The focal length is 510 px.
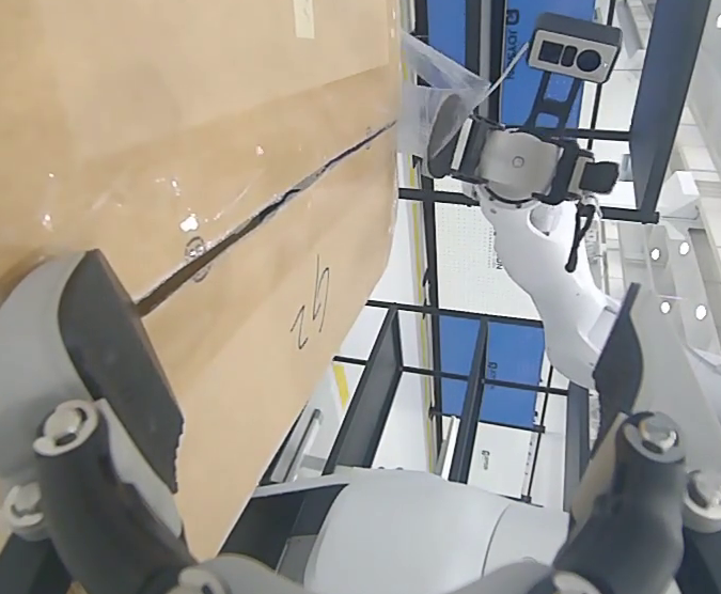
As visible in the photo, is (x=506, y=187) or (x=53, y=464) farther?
(x=506, y=187)

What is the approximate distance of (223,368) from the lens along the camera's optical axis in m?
0.18

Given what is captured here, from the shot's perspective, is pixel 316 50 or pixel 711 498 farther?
pixel 316 50

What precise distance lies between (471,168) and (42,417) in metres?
0.35

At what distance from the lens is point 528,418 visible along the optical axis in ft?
12.78

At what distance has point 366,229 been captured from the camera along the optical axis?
31.7cm

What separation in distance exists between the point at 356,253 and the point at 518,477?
13.692 feet

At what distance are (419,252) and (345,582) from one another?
2.89 metres

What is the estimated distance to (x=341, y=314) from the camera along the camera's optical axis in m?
0.30

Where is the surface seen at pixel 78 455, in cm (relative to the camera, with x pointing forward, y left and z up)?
(7.4, 4.0, -2.2)

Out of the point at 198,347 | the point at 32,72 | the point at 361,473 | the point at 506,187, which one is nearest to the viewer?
the point at 32,72

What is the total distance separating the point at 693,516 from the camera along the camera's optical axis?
7.5 centimetres

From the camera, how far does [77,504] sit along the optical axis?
0.231 feet

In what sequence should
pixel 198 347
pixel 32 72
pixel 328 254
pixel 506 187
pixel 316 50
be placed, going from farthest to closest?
pixel 506 187 > pixel 328 254 > pixel 316 50 > pixel 198 347 > pixel 32 72

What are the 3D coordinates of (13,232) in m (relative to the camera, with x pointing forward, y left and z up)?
(0.094, 0.064, 0.012)

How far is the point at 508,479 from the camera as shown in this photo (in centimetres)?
407.5

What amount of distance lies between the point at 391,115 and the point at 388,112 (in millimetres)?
12

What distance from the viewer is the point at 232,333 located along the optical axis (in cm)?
18.1

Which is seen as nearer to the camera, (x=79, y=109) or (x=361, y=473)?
(x=79, y=109)

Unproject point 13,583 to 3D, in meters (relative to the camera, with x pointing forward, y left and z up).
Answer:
(0.075, 0.051, -0.042)

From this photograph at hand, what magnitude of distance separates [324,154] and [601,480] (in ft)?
0.62

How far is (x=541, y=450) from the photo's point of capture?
3.90m

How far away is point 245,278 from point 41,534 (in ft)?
0.37
